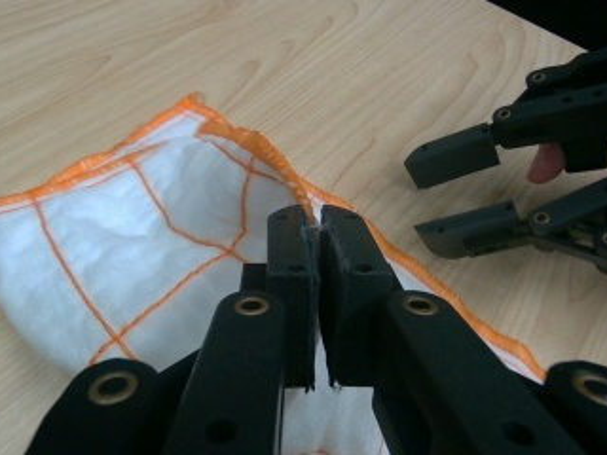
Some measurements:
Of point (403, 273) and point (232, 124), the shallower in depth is point (403, 273).
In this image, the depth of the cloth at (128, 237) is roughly 17.6 cm.
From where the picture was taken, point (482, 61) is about 31.5 cm away.
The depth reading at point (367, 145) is 24.3 cm.
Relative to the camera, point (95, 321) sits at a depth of 15.2 cm.
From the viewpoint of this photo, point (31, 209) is 17.1 cm away.
